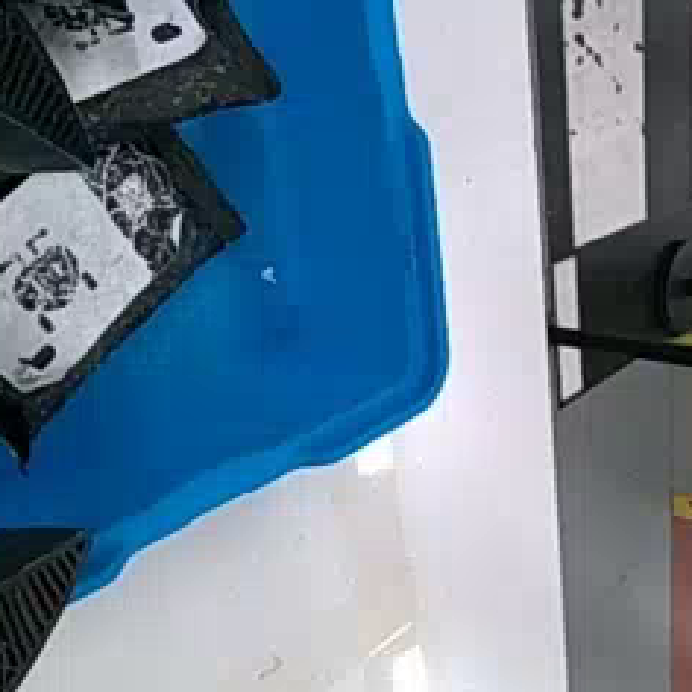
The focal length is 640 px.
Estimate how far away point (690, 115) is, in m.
2.076
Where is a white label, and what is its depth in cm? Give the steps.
Position in the image: (45, 271)
Endpoints: (7, 199), (119, 311)
Size in the image = √((119 − 7)² + (311 − 199)²) = 158 px
Actual size ≈ 5.2 cm
Distance from the camera = focal length × actual size ÷ size in the image = 640 × 5.2 ÷ 158 = 21.1 cm
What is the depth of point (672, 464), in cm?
238.1
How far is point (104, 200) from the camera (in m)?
0.222
